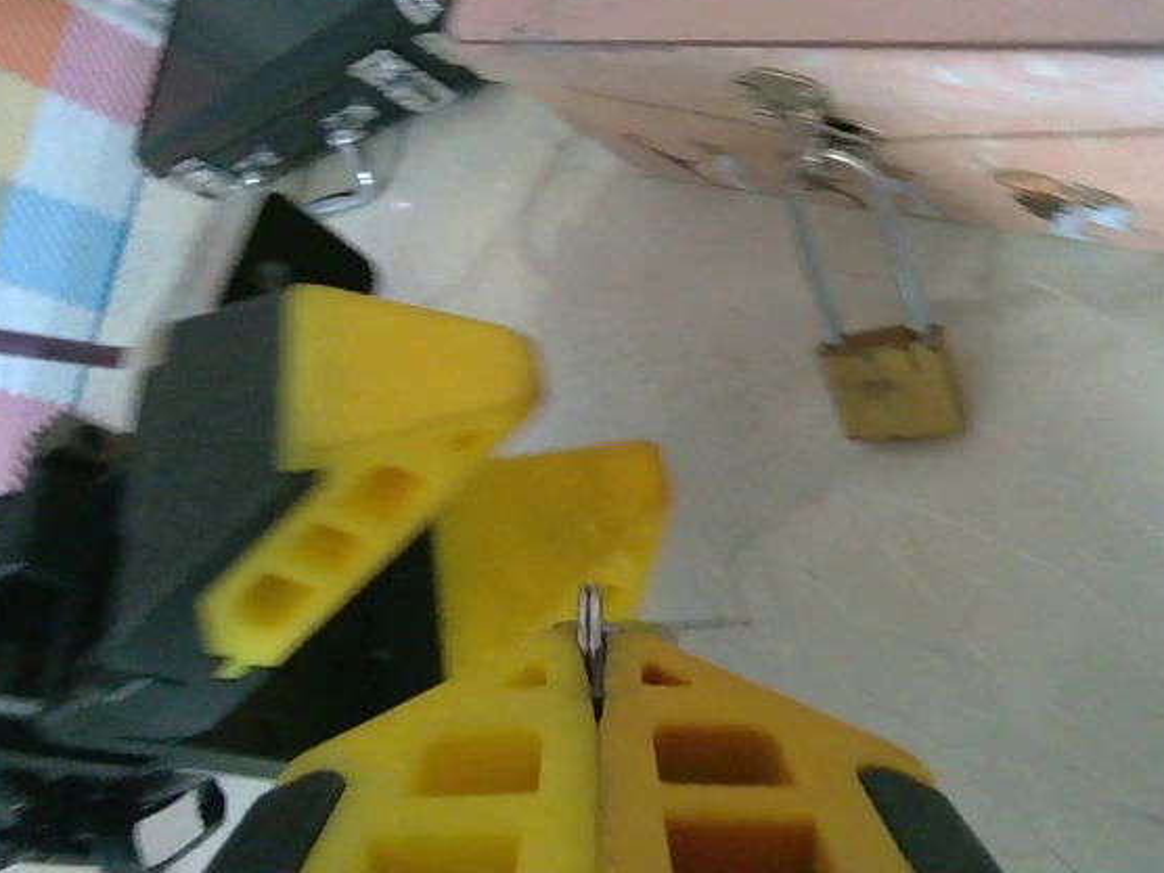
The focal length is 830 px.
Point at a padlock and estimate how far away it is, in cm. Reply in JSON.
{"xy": [890, 375], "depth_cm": 19.1}
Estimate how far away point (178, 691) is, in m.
0.120
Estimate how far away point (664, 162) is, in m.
0.263
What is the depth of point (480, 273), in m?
0.343
